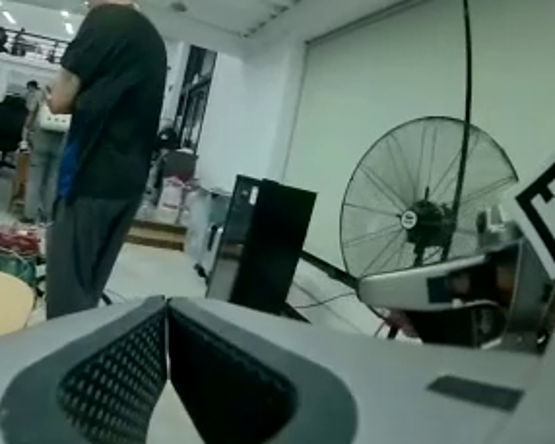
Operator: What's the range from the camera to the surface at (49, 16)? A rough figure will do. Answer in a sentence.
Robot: From the viewpoint of this photo, the surface at (49, 16) is 2.7 meters away.
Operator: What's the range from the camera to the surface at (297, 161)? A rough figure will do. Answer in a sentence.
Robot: From the viewpoint of this photo, the surface at (297, 161) is 3.2 meters away.
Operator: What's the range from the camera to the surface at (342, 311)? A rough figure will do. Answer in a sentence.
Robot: From the viewpoint of this photo, the surface at (342, 311) is 2.2 meters away.
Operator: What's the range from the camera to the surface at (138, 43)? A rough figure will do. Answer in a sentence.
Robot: From the viewpoint of this photo, the surface at (138, 43) is 0.7 meters away.
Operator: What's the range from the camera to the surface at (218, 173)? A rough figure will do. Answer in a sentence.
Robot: From the viewpoint of this photo, the surface at (218, 173) is 4.3 meters away.
